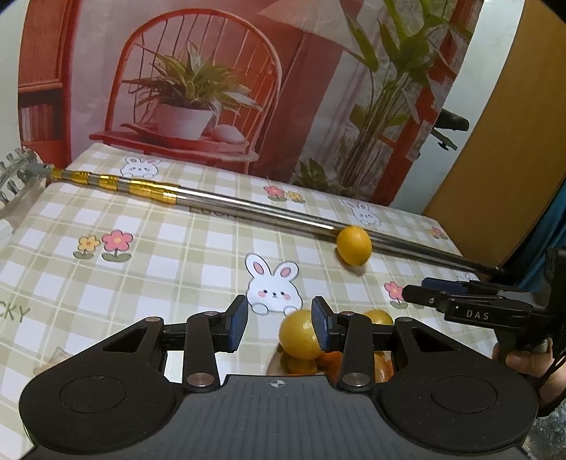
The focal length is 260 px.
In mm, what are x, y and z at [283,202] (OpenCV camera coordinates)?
(8, -64, 465)

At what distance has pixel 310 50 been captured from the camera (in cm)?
49.3

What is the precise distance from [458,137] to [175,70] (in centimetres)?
101.8

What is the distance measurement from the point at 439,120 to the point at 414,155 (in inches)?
10.31

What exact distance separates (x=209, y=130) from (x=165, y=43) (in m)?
0.248

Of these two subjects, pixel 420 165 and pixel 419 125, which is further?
pixel 420 165

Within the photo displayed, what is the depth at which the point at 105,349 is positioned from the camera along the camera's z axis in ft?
0.220

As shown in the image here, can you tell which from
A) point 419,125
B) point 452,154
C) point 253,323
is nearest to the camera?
point 253,323

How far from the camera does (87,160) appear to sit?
38.0 centimetres

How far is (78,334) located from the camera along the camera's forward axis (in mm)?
182

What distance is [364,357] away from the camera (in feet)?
0.229

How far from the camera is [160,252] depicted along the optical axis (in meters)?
0.297

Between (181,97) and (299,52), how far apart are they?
0.947 feet

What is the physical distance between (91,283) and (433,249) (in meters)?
0.567

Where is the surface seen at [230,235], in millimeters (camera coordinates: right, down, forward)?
(-66, -5, 360)

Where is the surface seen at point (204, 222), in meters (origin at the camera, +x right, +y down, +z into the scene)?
(-0.104, -0.024, 0.362)

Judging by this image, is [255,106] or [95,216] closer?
[95,216]

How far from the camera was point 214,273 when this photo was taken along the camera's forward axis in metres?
0.302

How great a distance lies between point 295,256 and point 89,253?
27.1 centimetres

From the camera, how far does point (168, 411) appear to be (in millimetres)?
46

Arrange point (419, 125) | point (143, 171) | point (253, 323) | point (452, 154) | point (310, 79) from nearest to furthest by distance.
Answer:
point (253, 323), point (143, 171), point (310, 79), point (419, 125), point (452, 154)

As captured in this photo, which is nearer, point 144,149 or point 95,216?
point 95,216

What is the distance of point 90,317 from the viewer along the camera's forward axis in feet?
0.665
